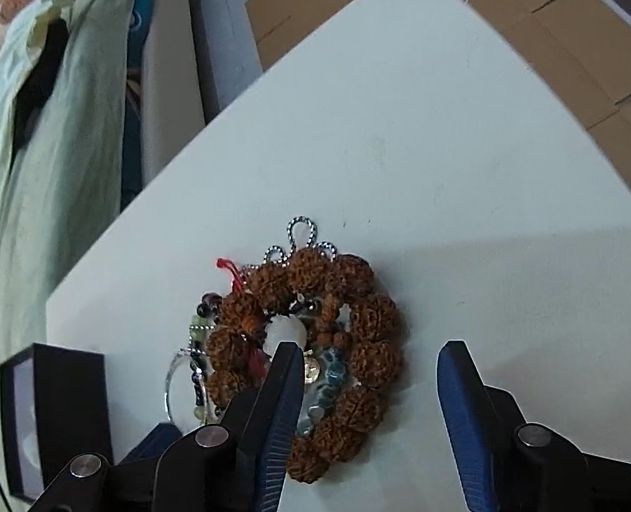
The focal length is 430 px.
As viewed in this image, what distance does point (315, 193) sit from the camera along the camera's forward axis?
0.20m

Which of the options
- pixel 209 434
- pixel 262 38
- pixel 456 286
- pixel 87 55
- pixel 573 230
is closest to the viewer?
pixel 209 434

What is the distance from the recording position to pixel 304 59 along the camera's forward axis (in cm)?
23.3

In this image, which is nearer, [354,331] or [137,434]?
[354,331]

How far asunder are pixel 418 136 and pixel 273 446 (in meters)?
0.14

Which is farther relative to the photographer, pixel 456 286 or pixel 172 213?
pixel 172 213

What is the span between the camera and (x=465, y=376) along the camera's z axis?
3.96 inches

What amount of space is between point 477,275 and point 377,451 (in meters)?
0.08

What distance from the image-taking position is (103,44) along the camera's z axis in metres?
0.70

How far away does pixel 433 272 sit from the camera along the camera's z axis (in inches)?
6.29

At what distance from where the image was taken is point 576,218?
129mm

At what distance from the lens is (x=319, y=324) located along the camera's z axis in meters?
0.17

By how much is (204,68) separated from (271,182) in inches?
41.32

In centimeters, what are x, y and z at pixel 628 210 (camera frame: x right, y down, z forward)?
(10.4, -1.5, 11.7)

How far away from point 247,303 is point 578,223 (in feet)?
0.43

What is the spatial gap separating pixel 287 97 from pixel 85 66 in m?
0.61

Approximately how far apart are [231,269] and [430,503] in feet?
0.47

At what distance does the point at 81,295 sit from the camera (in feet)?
1.10

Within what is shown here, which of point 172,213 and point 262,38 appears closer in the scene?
point 172,213

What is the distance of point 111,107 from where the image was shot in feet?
2.11

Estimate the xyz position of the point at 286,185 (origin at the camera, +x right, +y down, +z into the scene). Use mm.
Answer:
(-15, -36, 218)

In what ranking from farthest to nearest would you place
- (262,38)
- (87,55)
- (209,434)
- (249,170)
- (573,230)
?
(262,38) > (87,55) > (249,170) > (573,230) > (209,434)

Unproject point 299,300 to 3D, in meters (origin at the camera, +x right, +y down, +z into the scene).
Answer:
(-0.006, 0.018, 0.174)
